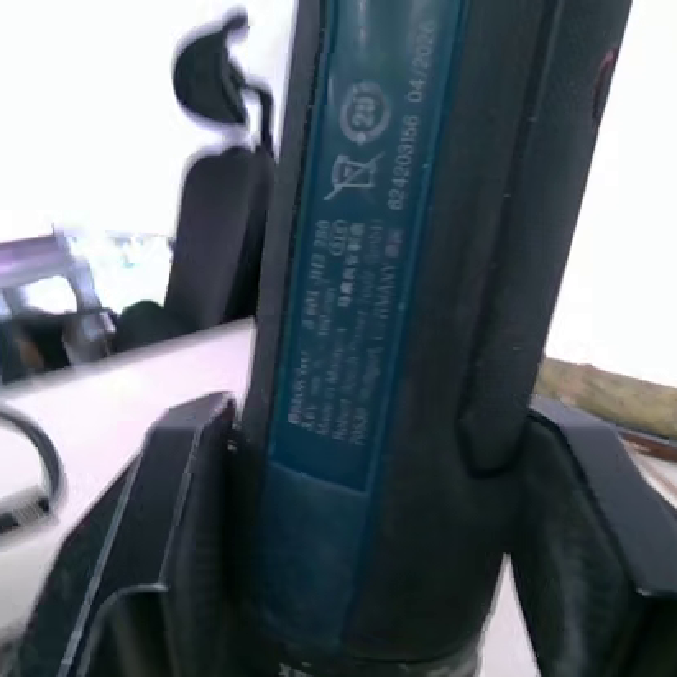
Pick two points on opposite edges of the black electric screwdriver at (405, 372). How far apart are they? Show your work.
Physical span: about 3.2 cm
Edges: (257, 352), (531, 390)
Apparent span = sqrt((531 - 257)^2 + (390 - 352)^2) = 277 px
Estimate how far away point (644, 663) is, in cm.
6.1
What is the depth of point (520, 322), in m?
0.070
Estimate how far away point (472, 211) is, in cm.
6.4
